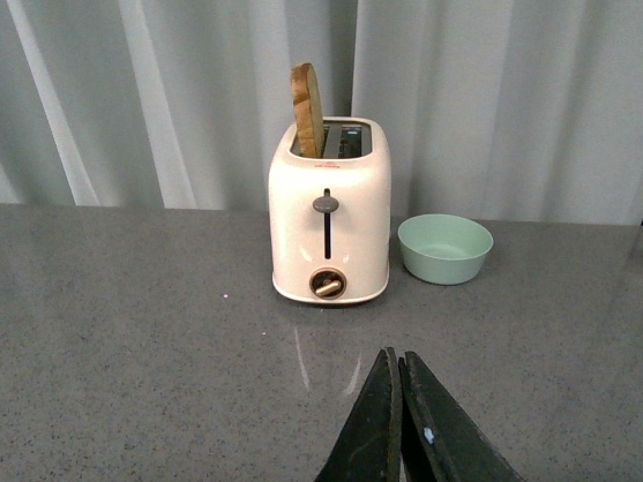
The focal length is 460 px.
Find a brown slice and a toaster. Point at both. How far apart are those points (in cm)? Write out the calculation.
Brown slice: at (305, 95), depth ~ 47.6 cm
Toaster: at (328, 202), depth ~ 42.8 cm
Difference across the image ~ 12.1 cm
Depth difference = 47.6 - 42.8 = 4.8 cm
Straight-line distance = sqrt(difference across the image**2 + depth difference**2) = sqrt(12.1**2 + 4.8**2) = 13.0 cm
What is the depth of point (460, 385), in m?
0.427
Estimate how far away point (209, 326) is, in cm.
49.5
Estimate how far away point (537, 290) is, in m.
0.569
